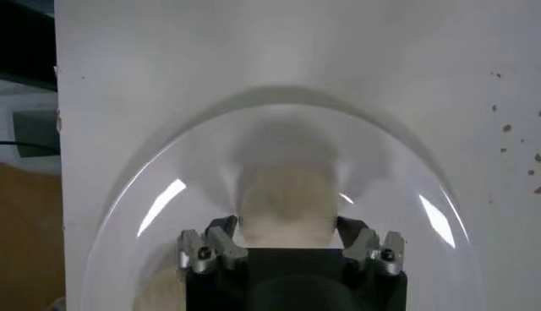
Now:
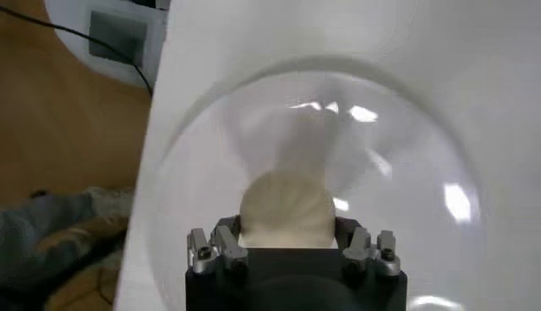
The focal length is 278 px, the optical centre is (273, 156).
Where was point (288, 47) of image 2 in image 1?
[211, 94]
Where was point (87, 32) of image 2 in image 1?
[13, 137]
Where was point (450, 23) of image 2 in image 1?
[368, 25]
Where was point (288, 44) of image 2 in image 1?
[210, 91]
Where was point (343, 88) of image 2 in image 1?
[282, 120]
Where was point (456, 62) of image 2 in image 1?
[389, 60]
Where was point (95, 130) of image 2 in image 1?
[49, 234]
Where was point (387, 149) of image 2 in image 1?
[352, 170]
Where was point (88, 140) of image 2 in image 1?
[44, 248]
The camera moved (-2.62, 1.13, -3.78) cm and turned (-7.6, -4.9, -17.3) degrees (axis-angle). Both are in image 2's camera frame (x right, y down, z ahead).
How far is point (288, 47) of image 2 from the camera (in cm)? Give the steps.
Same point in image 1: (211, 94)
Lens distortion: small
Without the rotation = (211, 94) rotated by (7.6, 4.9, 17.3) degrees = (260, 43)
Shift in x = 260 - 288 = -28 px
Pixels from centre = 260 - 273 = -13 px
Depth = (focal length * move right - pixels from centre * move ahead) / shift = (278 * (-2.62) - (-13) * (-3.78)) / (-28) = (-728.36 - 49.14) / (-28) = -777.5 / (-28) = 27.8 cm
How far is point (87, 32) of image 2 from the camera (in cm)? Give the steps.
Same point in image 1: (13, 137)
Lens distortion: small
Without the rotation = (13, 137) rotated by (7.6, 4.9, 17.3) degrees = (68, 32)
Shift in x = 68 - 87 = -19 px
Pixels from centre = 68 - 273 = -205 px
Depth = (focal length * move right - pixels from centre * move ahead) / shift = (278 * (-2.62) - (-205) * (-3.78)) / (-19) = (-728.36 - 774.9) / (-19) = -1503.26 / (-19) = 79.1 cm
